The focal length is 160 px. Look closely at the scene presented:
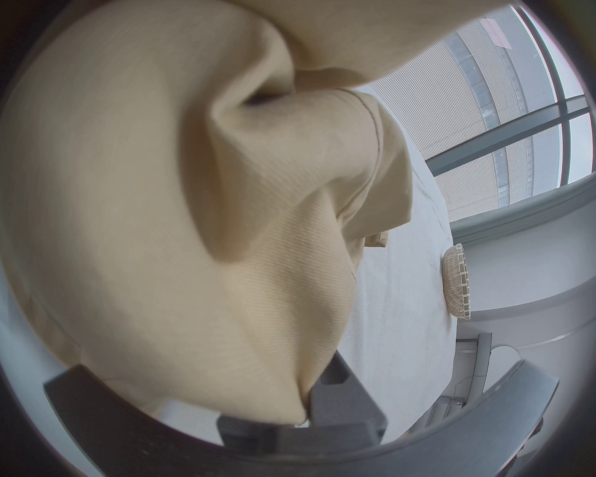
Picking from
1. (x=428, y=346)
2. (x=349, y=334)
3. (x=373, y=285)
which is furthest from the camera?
(x=428, y=346)

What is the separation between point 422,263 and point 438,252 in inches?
9.04

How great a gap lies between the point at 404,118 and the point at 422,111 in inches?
5.70

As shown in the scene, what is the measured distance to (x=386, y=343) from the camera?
0.564 feet

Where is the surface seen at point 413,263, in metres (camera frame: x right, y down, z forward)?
(0.224, 0.049, 0.265)

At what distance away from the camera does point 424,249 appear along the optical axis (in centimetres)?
32.2

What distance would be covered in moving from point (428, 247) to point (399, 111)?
1.068 meters

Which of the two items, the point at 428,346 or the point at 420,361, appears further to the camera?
the point at 428,346

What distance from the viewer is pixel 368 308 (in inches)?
6.40

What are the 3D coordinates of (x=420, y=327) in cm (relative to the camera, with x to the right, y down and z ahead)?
(24.5, 17.8, 24.5)

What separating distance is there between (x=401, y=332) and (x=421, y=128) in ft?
4.498

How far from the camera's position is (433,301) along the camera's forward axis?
0.312 metres

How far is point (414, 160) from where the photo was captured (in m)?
0.551

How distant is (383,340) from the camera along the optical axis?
6.64 inches

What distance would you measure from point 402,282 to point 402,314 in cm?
5.1

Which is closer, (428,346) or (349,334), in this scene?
(349,334)

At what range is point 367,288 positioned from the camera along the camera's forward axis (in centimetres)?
16.8

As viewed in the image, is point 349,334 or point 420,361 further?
point 420,361

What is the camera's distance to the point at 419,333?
23.9 centimetres

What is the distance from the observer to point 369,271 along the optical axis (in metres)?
0.175

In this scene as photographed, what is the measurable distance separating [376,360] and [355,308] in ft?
0.276

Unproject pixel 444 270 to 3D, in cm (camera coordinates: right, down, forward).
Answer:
(48.8, 10.8, 41.0)

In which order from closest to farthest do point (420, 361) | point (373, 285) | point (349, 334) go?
point (349, 334) < point (373, 285) < point (420, 361)
